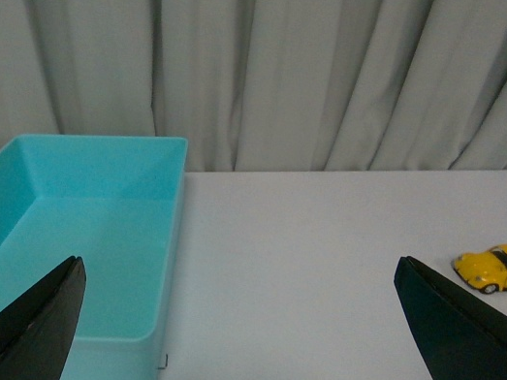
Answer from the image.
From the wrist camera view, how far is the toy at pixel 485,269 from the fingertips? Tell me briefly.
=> 0.443 m in a straight line.
